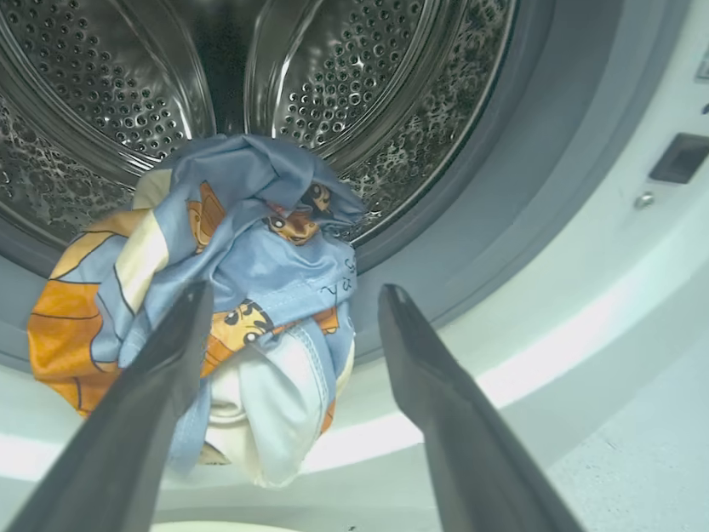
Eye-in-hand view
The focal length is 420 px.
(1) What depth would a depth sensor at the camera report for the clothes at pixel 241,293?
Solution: 20.6 cm
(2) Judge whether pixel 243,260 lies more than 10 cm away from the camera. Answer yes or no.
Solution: yes
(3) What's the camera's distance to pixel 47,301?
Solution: 20.3 cm
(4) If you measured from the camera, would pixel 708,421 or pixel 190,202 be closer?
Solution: pixel 190,202
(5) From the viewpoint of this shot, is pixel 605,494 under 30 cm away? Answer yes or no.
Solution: no
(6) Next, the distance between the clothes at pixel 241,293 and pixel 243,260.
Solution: 2.6 cm
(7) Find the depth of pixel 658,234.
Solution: 22.3 cm
